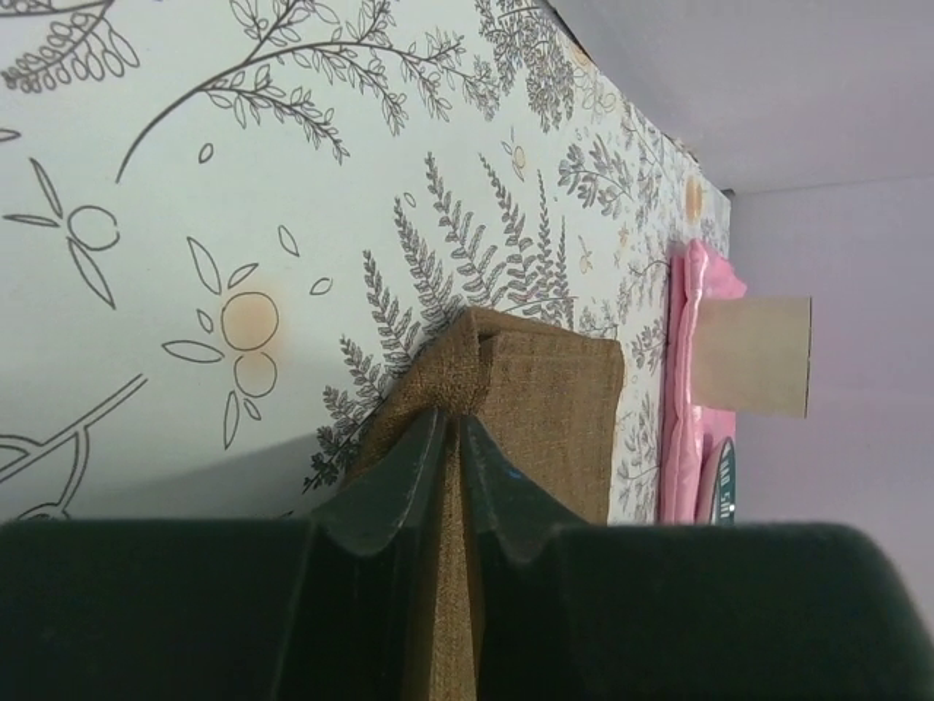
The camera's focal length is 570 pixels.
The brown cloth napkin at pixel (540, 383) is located 7.0 cm from the end effector's fingertips.
